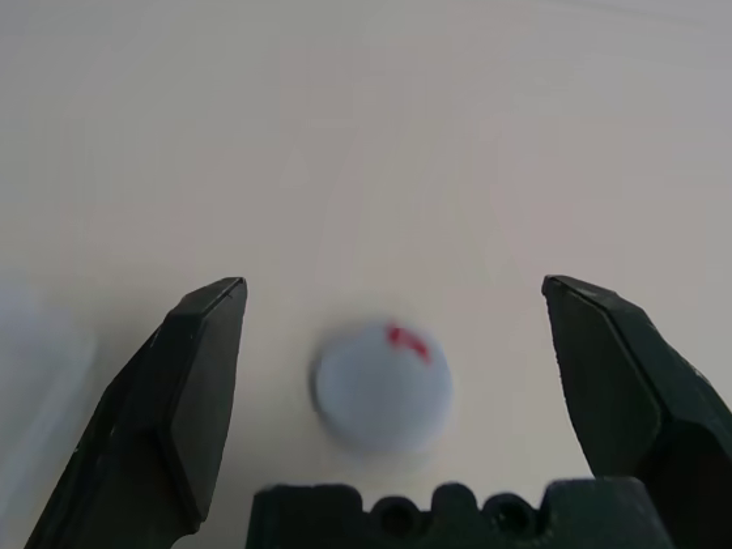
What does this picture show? A small, round, pale grey object sits on a light surface between the two dark jaws of my gripper.
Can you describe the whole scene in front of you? My two black gripper fingers reach in from the left and right over a plain, pale surface. Between them is a round, light grey object with a bit of red on it, looking slightly blurry. At the far left edge there is also something whitish and translucent that is only partly in view.
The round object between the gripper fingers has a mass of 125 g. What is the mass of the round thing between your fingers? 125 g
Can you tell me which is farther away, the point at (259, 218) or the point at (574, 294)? point at (259, 218)
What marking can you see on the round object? A small red mark near its edge
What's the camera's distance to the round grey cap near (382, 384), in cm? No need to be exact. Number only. 18
